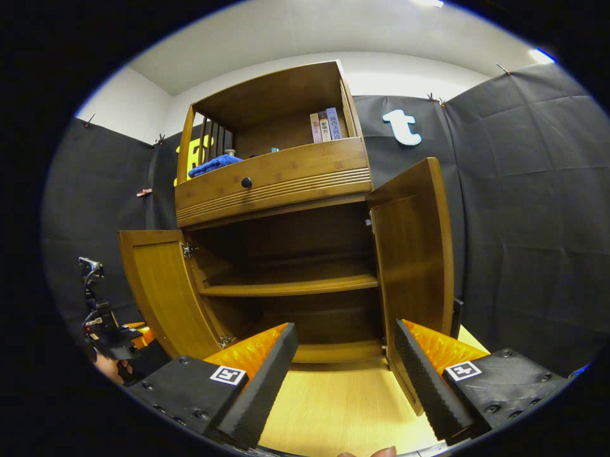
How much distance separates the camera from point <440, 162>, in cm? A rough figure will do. 90 centimetres.
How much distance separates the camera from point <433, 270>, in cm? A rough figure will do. 17 centimetres.
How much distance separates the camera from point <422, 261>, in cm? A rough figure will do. 20 centimetres.
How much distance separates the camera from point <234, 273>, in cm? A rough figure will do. 79 centimetres.
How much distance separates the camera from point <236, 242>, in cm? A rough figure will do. 86 centimetres.
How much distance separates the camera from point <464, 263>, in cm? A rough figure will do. 88 centimetres.
